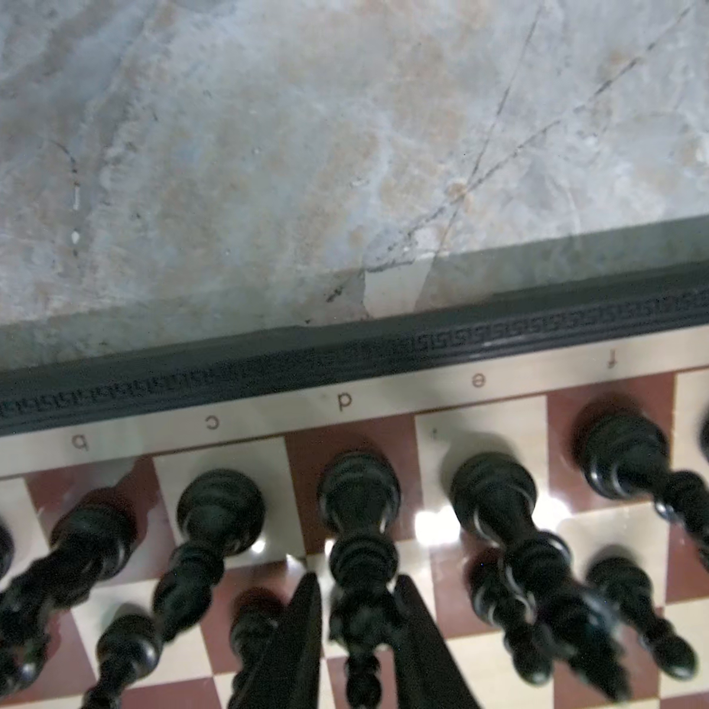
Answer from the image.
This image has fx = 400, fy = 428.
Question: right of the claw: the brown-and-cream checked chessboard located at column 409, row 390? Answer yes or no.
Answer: yes

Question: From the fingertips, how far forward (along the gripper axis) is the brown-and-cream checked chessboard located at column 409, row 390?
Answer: 0.018 meters

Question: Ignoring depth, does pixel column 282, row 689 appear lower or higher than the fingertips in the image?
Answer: lower

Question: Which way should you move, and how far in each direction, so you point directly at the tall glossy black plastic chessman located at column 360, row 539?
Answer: right: 0.002 meters and up: 0.030 meters

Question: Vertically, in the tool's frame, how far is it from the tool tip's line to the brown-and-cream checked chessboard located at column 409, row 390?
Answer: up: 0.041 meters

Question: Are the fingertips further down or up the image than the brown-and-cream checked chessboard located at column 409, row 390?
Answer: down

